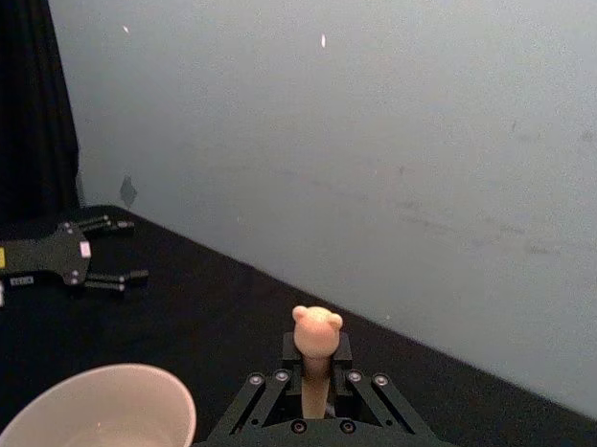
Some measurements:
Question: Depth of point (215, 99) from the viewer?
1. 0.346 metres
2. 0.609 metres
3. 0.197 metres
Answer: 2.

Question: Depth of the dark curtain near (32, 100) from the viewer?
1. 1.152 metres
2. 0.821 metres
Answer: 2.

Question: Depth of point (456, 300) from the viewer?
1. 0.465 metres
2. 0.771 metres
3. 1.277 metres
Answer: 1.

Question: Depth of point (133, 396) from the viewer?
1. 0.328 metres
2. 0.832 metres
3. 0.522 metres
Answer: 1.

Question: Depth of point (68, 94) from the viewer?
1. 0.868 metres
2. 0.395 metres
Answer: 1.

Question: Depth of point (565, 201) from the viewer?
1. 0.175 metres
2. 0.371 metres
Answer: 2.

